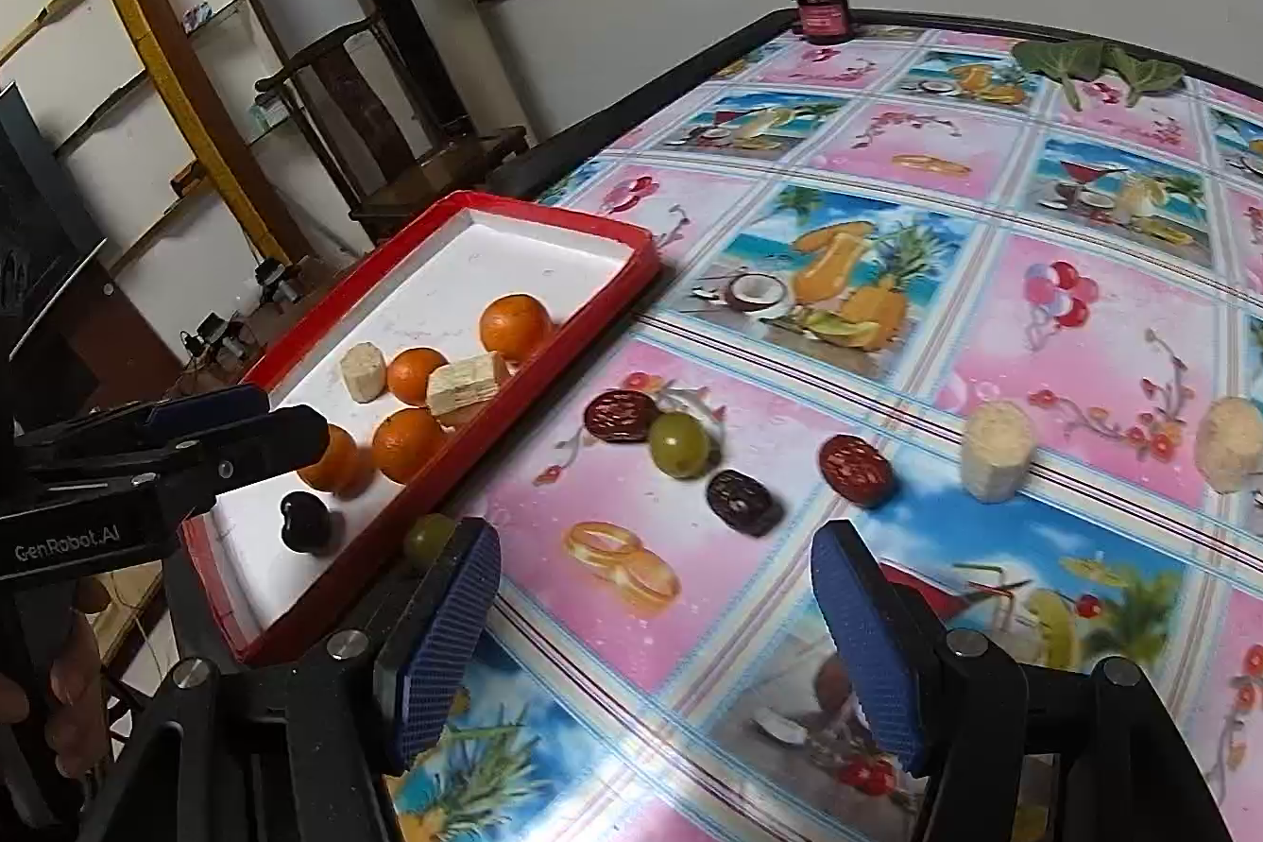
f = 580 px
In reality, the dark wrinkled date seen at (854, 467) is 2.0 centimeters wide.
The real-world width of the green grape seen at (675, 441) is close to 2.3 centimeters.
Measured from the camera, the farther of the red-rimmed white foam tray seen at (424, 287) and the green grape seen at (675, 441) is the red-rimmed white foam tray.
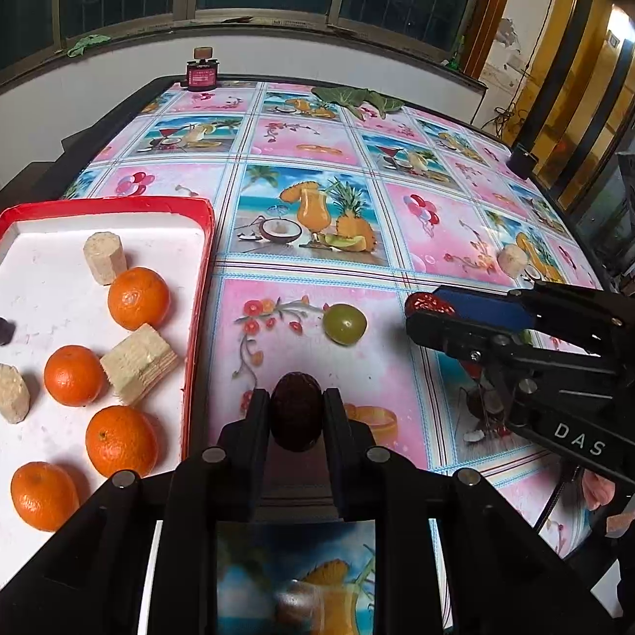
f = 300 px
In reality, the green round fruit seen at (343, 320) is 2.6 centimeters wide.
